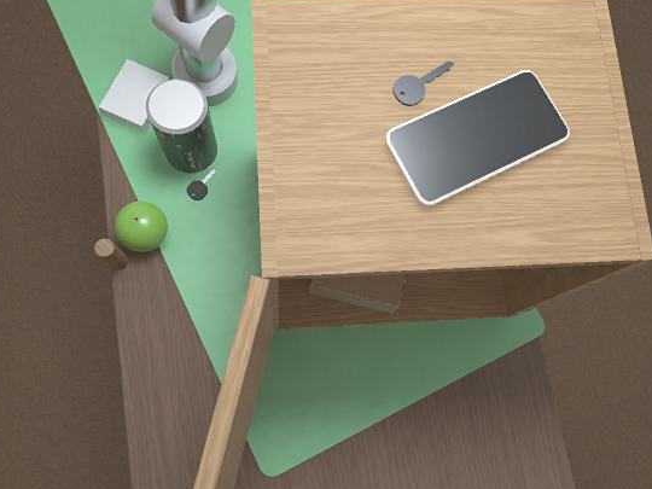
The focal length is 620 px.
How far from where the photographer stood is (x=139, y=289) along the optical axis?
2.469 ft

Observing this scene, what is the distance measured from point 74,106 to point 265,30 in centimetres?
144.0

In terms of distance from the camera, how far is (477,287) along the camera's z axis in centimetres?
76.9

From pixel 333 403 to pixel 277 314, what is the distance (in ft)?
0.554

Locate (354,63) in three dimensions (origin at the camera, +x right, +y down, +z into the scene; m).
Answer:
(0.023, -0.146, 0.503)

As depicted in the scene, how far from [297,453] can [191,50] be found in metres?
0.471

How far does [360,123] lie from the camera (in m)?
0.489

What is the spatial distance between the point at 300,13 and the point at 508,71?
178mm

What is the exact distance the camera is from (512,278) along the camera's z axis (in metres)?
0.742

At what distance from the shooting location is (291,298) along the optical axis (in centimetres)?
74.9

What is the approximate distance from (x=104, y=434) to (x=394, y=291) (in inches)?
44.48

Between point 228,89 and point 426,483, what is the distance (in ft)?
1.779

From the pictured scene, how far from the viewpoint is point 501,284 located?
773 millimetres

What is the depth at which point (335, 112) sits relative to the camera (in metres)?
0.490

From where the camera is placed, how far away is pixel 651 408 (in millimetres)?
1663

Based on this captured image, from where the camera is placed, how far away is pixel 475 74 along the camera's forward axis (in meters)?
0.509

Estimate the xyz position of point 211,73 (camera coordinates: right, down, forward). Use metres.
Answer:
(-0.140, -0.211, 0.774)

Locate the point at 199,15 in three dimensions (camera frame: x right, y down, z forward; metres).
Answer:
(-0.133, -0.242, 0.666)
